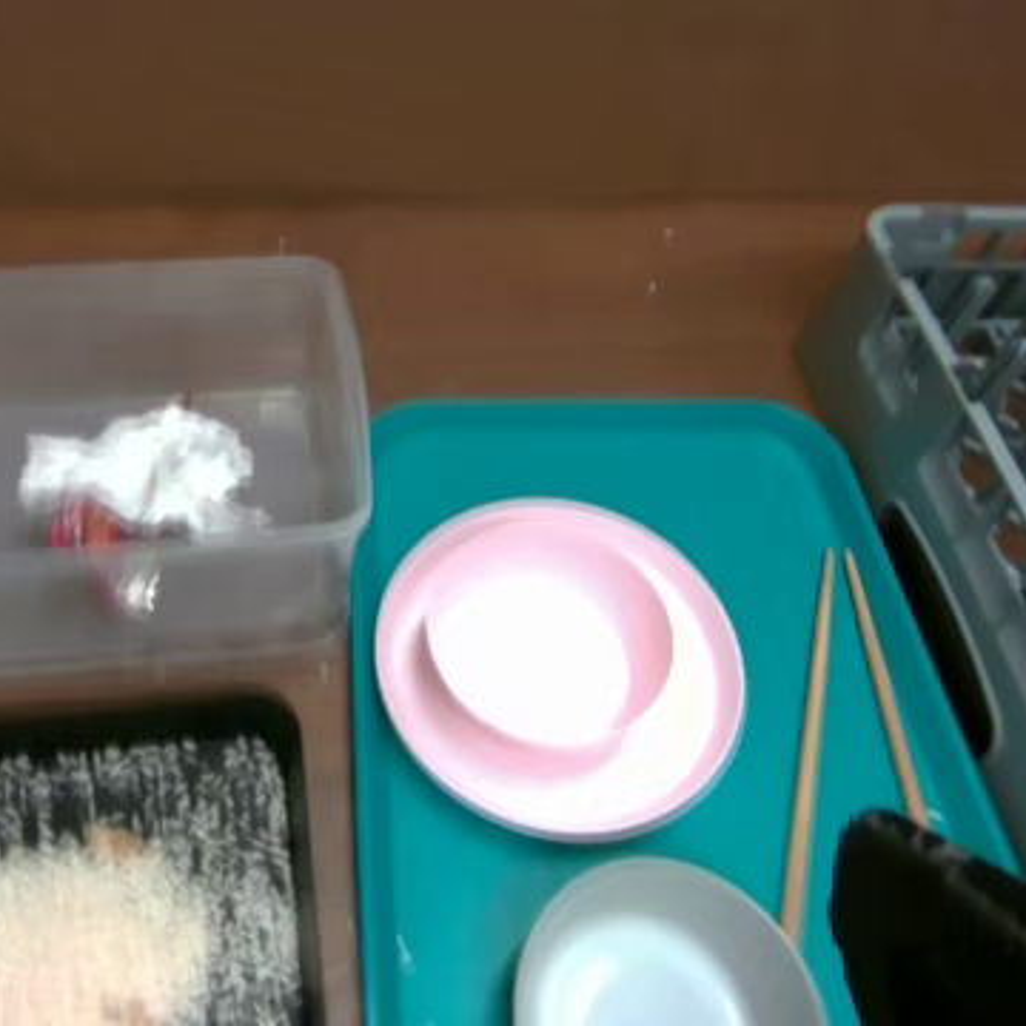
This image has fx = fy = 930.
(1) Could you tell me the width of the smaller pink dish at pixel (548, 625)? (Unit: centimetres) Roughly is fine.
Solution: Around 12 cm, I'd say.
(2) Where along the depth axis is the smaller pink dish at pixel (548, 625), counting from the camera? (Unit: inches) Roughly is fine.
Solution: Its depth is about 19 in.
